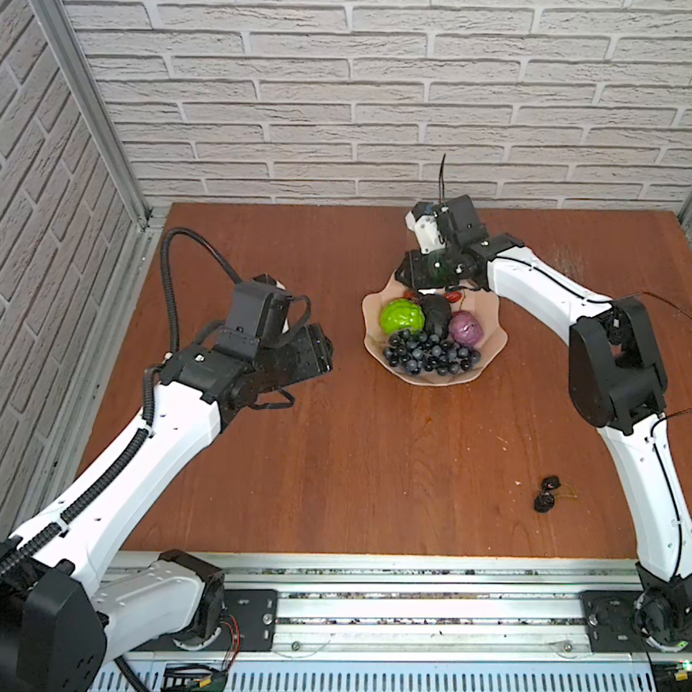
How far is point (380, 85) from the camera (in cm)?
105.2
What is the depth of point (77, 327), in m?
1.030
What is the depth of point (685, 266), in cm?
117.9
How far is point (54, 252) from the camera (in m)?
0.952
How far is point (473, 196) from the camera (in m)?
1.259
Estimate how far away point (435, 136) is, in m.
1.144
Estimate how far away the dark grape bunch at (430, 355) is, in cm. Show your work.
Edge pixels: (383, 348), (478, 362)
Physical span ≈ 16.1 cm
Span in pixels = √((478 - 383)² + (362 - 348)²) = 96 px
Focal length ≈ 570 px
Depth = focal length × physical span / span in pixels = 570 × 16.1 / 96 = 95.6 cm
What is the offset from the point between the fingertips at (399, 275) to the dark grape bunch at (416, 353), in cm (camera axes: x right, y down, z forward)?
2.6, 12.3, -12.6
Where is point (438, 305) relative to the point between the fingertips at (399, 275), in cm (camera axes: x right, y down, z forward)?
6.9, 5.3, -1.5
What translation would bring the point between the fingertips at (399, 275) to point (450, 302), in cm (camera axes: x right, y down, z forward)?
9.2, 4.8, -0.2
